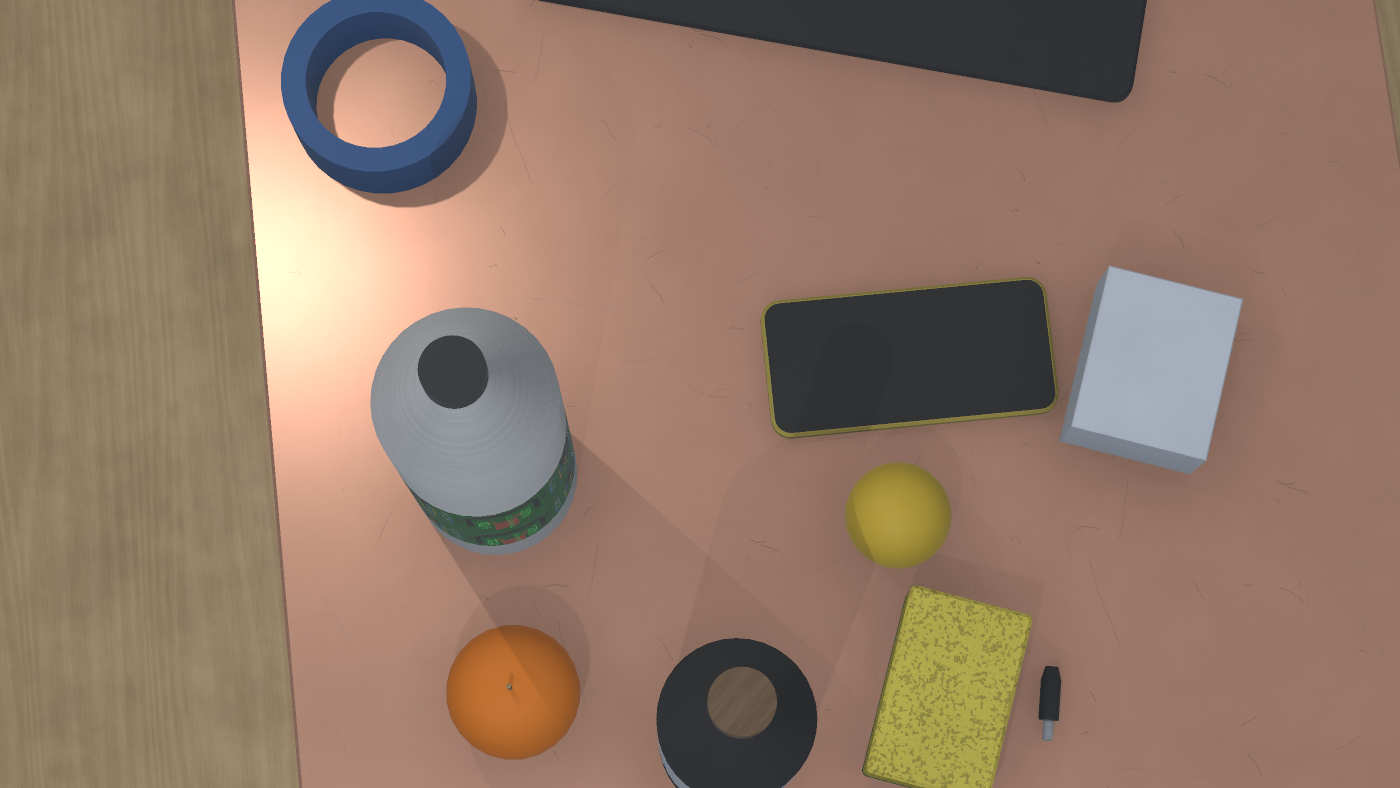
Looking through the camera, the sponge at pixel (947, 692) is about 4.9 feet away.
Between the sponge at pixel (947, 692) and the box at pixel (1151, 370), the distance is 0.7 feet.
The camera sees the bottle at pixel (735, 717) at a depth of 4.0 feet.
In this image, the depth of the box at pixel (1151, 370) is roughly 5.0 feet.
